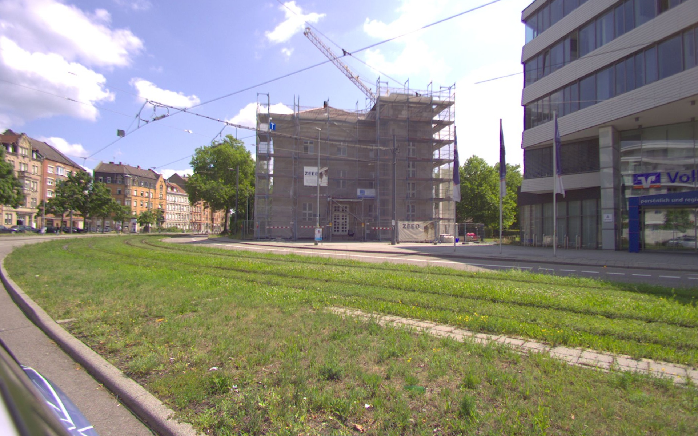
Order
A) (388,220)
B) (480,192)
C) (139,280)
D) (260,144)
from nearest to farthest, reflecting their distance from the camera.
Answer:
(139,280) → (388,220) → (260,144) → (480,192)

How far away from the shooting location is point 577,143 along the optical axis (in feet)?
91.7

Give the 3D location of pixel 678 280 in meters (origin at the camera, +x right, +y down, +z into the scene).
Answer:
(9.85, 1.82, 10.68)

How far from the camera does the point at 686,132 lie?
925 inches

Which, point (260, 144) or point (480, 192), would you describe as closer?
point (260, 144)

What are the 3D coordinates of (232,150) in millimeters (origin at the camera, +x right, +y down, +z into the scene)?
(-20253, -11743, 66164)

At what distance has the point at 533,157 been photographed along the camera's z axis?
30600 millimetres

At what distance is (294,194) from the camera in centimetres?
3809

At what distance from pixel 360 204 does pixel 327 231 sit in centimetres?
461

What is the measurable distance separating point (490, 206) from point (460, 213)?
492 centimetres

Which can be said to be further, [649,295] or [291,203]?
[291,203]

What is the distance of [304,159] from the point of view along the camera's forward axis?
122 ft

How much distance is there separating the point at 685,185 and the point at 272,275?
3103 centimetres

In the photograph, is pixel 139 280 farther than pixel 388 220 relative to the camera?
No

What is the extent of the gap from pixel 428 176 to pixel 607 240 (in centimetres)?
1784

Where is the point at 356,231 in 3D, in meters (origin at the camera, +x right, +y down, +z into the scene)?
(1.28, 1.48, 37.38)

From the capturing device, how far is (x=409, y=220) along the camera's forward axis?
3706 centimetres

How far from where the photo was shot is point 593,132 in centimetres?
2605

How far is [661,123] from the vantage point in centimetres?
2386

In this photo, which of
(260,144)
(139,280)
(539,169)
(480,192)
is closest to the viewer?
(139,280)

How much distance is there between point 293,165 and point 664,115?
28538 mm

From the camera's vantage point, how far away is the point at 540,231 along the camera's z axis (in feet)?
108

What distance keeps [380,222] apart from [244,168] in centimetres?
3345
